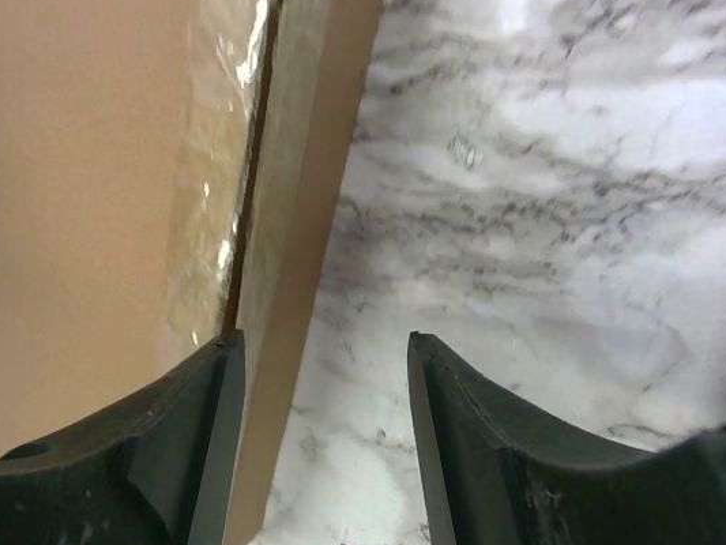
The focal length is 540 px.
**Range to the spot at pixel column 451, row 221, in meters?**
0.18 m

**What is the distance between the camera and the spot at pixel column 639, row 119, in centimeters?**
15 cm

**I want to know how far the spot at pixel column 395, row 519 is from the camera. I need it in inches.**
9 in

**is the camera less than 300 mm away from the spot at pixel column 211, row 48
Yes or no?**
yes

